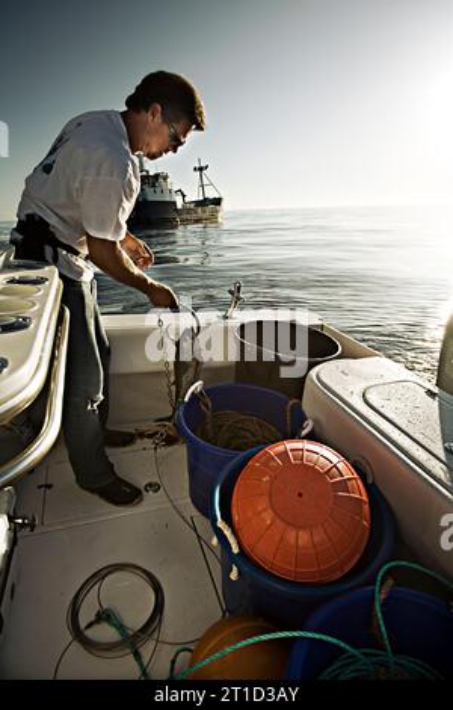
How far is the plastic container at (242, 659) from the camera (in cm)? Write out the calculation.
Endpoints: (192, 651), (289, 651)
Actual size ≈ 25.2 cm
Size in the image = 289 − 192 = 97 px
Focal length ≈ 360 px
Depth = focal length × actual size / size in the image = 360 × 25.2 / 97 = 93.5 cm
